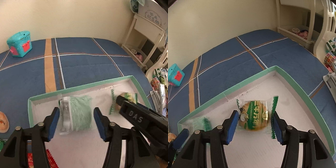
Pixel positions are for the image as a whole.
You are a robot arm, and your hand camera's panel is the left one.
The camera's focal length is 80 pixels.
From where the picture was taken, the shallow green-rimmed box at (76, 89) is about 6.0 inches away.
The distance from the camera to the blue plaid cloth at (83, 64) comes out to 9.1 inches.
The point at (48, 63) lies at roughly 8.1 inches from the camera.
